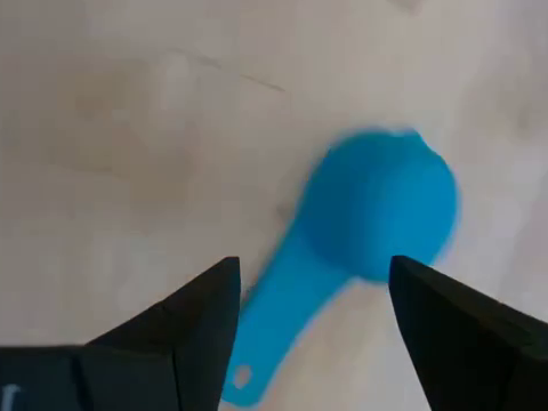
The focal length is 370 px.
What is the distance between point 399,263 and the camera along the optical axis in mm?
100

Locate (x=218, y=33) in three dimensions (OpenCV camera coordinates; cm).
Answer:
(-1.7, -5.3, 11.4)

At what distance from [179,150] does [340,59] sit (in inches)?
2.66

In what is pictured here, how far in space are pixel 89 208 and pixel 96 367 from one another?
85 mm

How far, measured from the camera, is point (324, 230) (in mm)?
148

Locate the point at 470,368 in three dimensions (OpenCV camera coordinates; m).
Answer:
(0.037, 0.030, 0.067)

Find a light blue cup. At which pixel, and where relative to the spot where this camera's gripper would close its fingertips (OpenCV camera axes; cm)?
(381, 215), offset (2.9, -1.6, 2.8)

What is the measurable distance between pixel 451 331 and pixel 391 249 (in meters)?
0.069

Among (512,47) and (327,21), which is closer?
(327,21)

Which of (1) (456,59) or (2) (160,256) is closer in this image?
(2) (160,256)

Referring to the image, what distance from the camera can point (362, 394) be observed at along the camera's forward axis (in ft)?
0.667

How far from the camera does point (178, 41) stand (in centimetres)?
11.0

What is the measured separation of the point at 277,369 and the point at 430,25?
16.2 centimetres

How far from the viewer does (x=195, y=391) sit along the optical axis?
68 millimetres

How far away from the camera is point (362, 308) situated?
7.16 inches

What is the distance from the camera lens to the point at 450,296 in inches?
3.01

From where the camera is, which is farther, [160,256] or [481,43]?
[481,43]

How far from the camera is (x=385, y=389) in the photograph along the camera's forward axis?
0.212 meters
